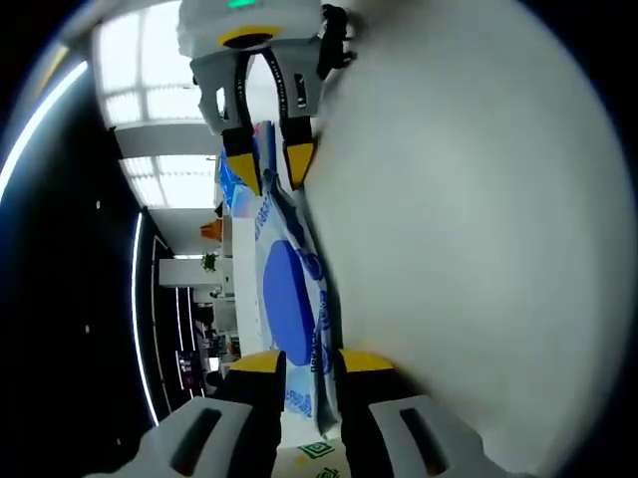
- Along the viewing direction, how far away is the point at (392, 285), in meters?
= 0.094
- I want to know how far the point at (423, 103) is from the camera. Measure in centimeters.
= 6.8
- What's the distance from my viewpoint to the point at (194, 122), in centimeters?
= 222.3
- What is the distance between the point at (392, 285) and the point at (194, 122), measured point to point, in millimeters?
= 3320
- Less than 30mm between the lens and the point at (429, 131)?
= no
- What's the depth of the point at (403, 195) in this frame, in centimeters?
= 8.7
